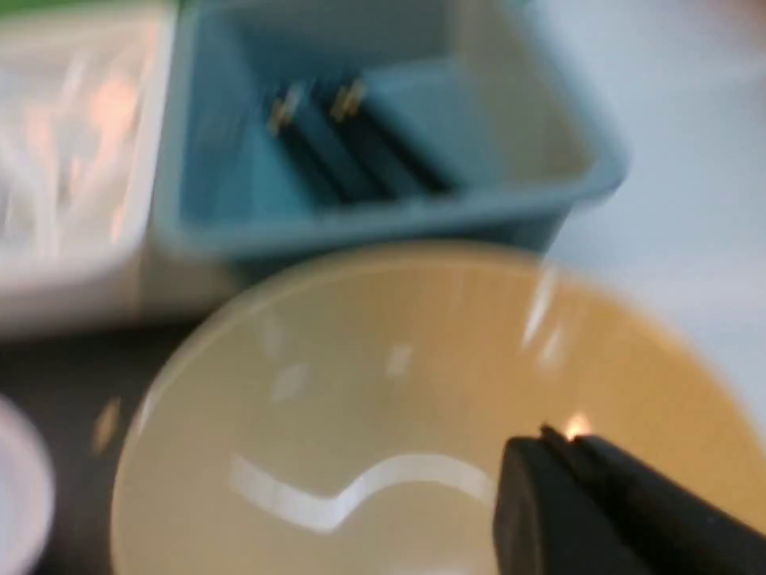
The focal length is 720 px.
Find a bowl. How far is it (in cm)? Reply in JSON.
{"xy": [401, 415], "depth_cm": 33.7}
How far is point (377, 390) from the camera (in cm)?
33.6
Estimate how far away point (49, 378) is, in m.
0.414
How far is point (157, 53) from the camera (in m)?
0.493
